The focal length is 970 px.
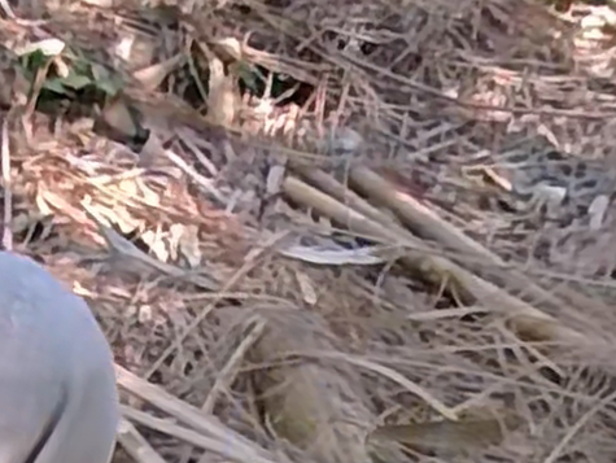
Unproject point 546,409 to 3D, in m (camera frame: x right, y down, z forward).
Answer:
(0.275, 0.208, 1.195)

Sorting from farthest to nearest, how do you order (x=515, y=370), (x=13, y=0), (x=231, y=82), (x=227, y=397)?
1. (x=231, y=82)
2. (x=13, y=0)
3. (x=515, y=370)
4. (x=227, y=397)

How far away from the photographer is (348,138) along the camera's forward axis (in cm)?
197.5

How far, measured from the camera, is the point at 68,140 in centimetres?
161.9

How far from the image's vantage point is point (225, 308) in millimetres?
1280

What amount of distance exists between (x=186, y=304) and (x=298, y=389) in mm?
268

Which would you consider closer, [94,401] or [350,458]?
[94,401]

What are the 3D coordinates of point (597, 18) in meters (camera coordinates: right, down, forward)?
(0.753, -0.562, 2.691)

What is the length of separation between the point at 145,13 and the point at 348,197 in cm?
53.4

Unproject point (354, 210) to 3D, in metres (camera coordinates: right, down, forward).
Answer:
(0.077, -0.036, 1.685)

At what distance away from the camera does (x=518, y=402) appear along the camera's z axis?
3.977ft

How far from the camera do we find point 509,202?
74.74 inches

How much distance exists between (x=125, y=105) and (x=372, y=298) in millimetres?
548

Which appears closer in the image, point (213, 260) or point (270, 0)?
point (213, 260)

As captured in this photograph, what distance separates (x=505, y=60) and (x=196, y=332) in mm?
1268

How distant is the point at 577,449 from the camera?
114.2cm

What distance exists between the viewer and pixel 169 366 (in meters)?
1.199

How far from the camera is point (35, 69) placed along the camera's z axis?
157.9 cm

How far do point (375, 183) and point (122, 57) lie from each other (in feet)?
1.667

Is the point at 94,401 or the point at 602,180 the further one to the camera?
the point at 602,180

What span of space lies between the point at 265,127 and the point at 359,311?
67.7 cm

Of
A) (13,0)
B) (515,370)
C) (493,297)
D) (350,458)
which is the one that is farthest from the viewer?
(13,0)

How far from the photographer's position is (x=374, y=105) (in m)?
2.020
